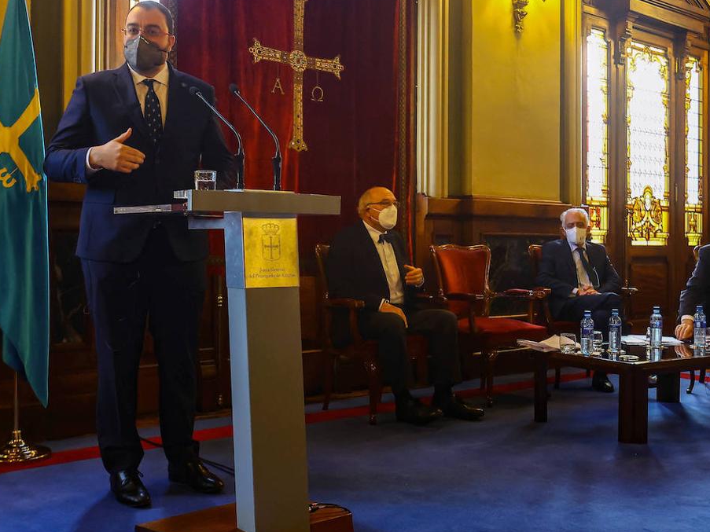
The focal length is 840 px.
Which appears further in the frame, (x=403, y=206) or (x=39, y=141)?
(x=403, y=206)

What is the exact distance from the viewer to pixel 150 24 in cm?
269

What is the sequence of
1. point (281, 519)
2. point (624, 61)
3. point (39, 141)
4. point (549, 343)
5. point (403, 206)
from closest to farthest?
point (281, 519), point (39, 141), point (549, 343), point (403, 206), point (624, 61)

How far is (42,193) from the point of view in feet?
11.0

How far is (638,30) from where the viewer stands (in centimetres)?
693

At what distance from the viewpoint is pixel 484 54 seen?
18.2 feet

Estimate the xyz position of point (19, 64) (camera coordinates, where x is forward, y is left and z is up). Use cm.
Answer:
(332, 133, 80)

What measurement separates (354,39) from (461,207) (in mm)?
1338

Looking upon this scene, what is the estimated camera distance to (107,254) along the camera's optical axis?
2.66 meters

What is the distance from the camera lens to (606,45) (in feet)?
21.9

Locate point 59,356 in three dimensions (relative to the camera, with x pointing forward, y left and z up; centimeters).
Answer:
(374, 132, -40)

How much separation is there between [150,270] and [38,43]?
156 cm

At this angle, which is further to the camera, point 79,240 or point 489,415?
point 489,415

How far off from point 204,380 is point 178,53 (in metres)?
1.63

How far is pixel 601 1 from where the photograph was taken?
21.7ft

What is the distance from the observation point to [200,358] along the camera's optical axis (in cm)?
425

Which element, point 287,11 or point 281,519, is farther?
point 287,11

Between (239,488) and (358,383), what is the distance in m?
2.76

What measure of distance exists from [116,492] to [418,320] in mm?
1908

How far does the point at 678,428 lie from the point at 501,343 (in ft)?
3.19

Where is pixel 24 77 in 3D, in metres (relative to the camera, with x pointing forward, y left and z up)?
(3.32, 1.31, 0.75)

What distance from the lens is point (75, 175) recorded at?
8.58 feet

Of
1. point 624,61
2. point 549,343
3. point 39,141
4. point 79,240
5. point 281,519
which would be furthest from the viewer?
point 624,61
